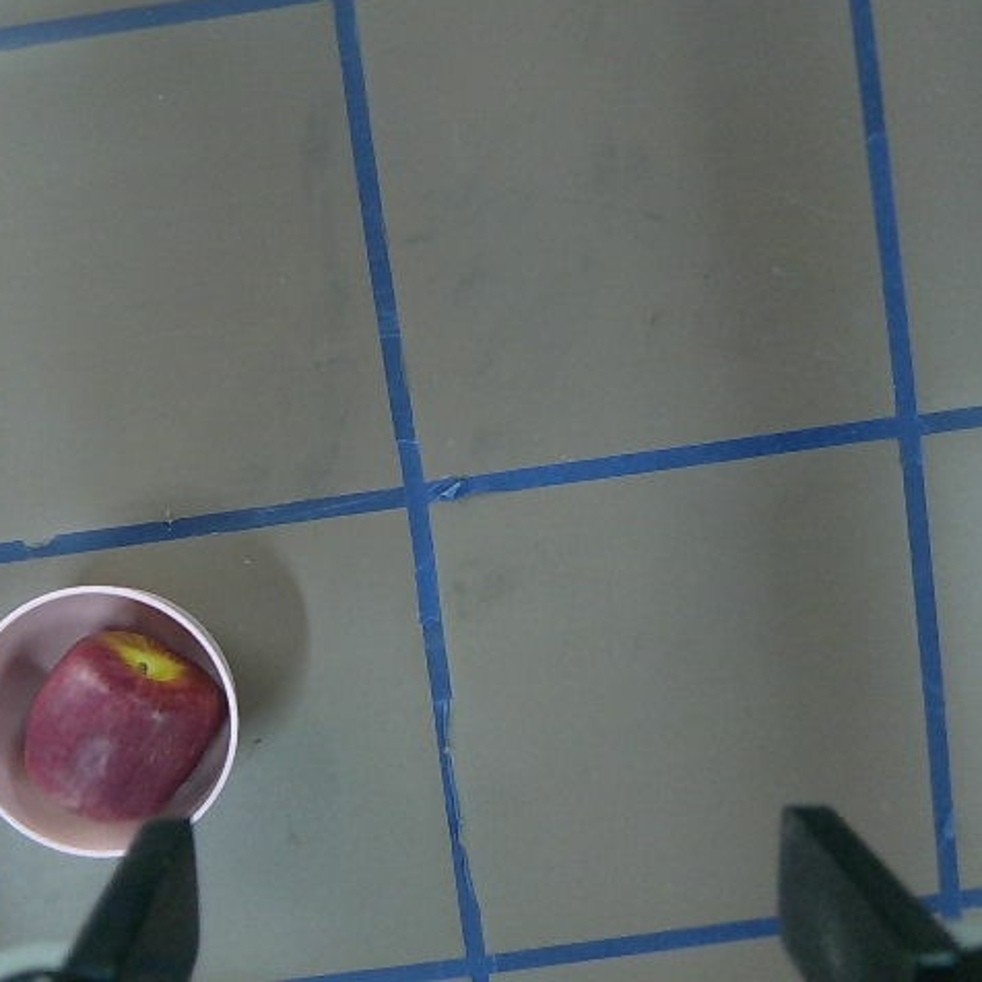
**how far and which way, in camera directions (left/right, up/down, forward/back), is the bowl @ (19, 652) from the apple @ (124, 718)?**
Left 5 cm, up 2 cm and forward 3 cm.

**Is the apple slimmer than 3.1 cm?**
No.

